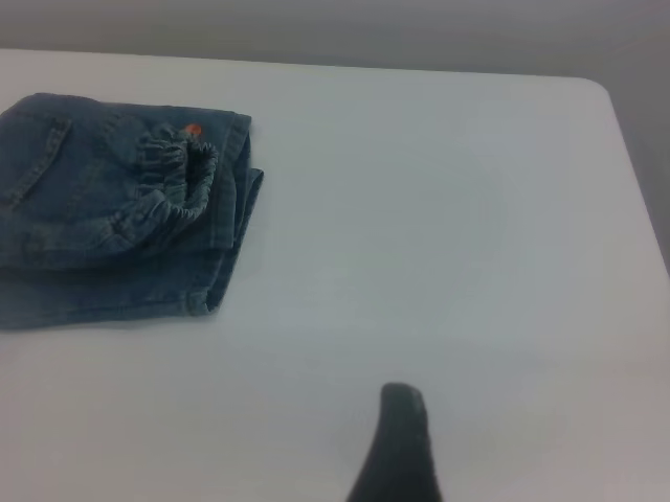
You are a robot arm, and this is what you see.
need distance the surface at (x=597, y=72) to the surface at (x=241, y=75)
About 42 cm.
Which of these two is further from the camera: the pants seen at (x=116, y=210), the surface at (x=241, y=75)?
The surface at (x=241, y=75).
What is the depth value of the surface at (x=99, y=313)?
About 51 cm.
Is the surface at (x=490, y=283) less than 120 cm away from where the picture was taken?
Yes.
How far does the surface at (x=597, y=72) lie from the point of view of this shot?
About 76 cm.
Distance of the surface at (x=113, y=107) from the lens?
About 67 cm.
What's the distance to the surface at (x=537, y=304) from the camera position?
About 53 cm.
